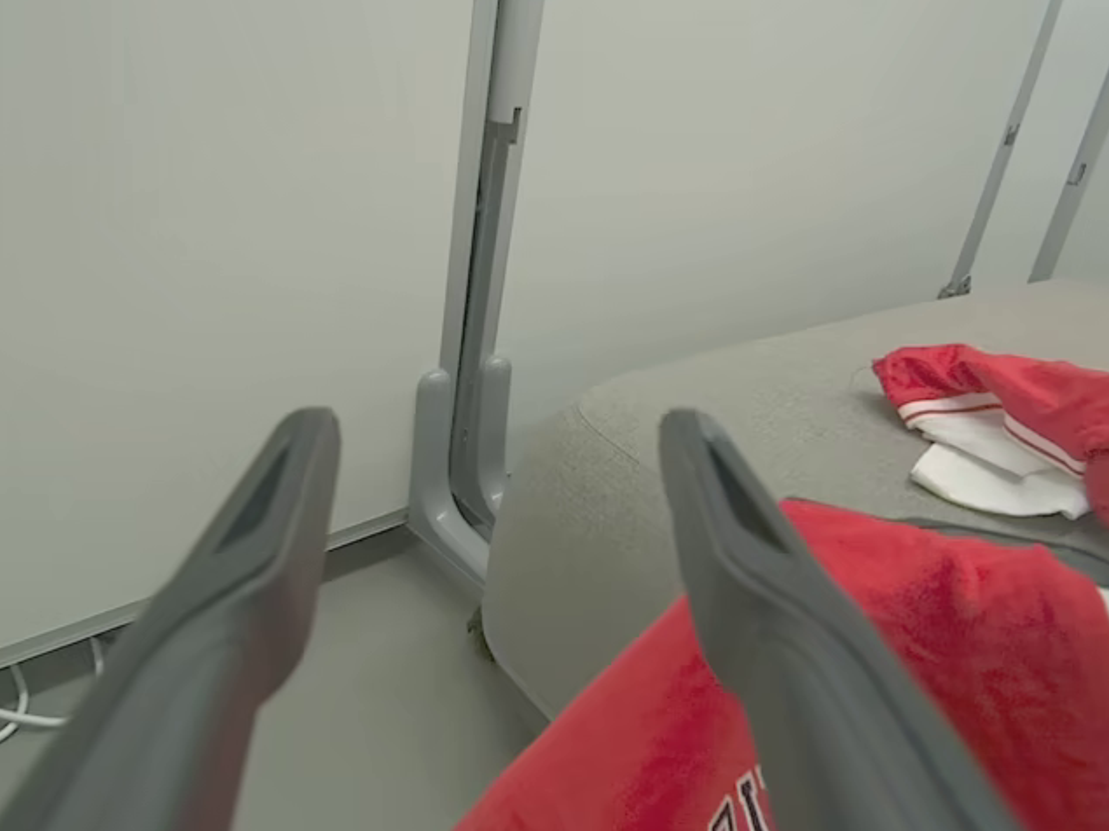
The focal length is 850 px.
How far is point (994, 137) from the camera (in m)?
1.380
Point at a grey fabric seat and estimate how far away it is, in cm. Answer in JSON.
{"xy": [585, 580], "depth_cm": 56.6}
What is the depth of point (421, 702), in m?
0.764
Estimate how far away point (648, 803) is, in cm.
17.3
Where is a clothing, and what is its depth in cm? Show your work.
Position in the image: (1066, 437)
Opposite edges: (1075, 518), (1085, 368)
Apparent size = sqrt((1085 - 1075)**2 + (518 - 368)**2) = 150 px
Actual size ~ 8.6 cm
Distance from the camera = focal length * actual size / apparent size = 850 * 8.6 / 150 = 48.7 cm
